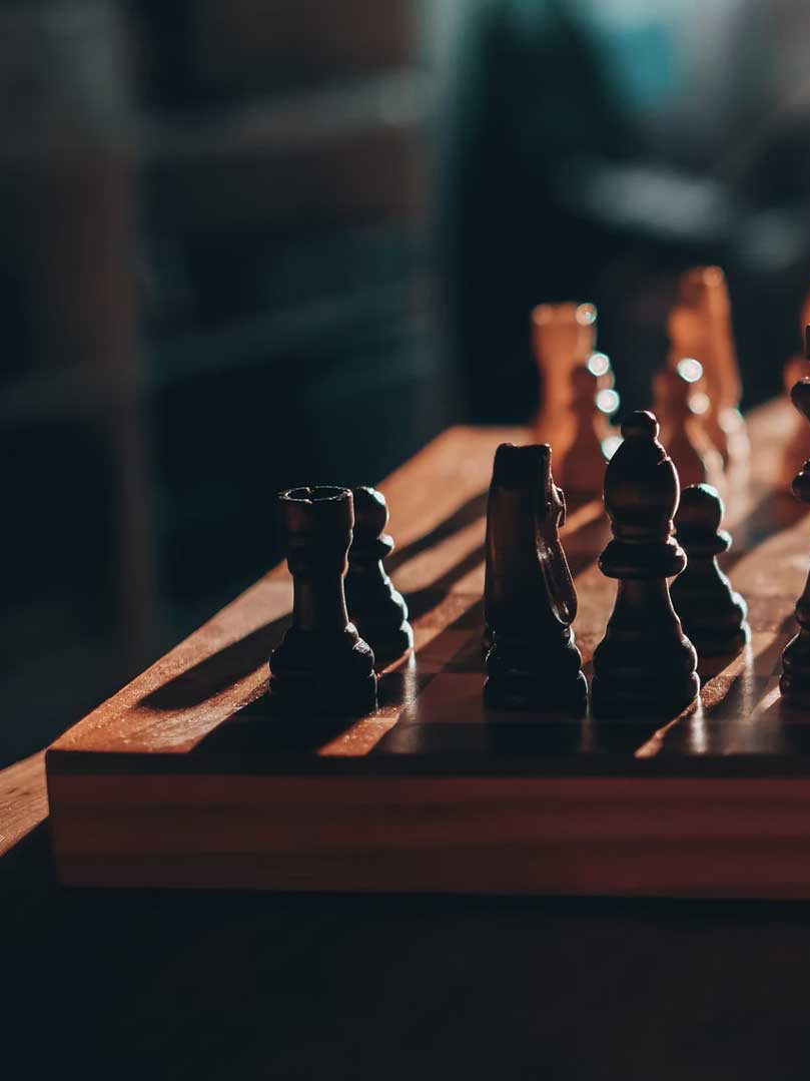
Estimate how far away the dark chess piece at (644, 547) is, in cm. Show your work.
Endpoints: (646, 411), (644, 720)
Physical span: about 5.6 cm
Apparent span = sqrt((646 - 644)^2 + (720 - 411)^2) = 309 px
Focal length: about 4120 px
Distance from the camera = focal length * physical span / apparent span = 4120 * 5.6 / 309 = 74.7 cm
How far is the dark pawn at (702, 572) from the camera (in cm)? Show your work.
Endpoints: (683, 488), (722, 658)
Physical span: about 3.3 cm
Apparent span = sqrt((722 - 683)^2 + (658 - 488)^2) = 174 px
Distance from the camera = focal length * physical span / apparent span = 4120 * 3.3 / 174 = 78.1 cm
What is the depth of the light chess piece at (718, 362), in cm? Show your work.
Endpoints: (705, 265), (732, 471)
Physical span: about 5.0 cm
Apparent span = sqrt((732 - 705)^2 + (471 - 265)^2) = 208 px
Distance from the camera = focal length * physical span / apparent span = 4120 * 5.0 / 208 = 99.0 cm
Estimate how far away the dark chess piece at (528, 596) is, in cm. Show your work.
Endpoints: (535, 444), (535, 713)
Physical span: about 4.9 cm
Apparent span = 713 - 444 = 269 px
Distance from the camera = focal length * physical span / apparent span = 4120 * 4.9 / 269 = 75.0 cm
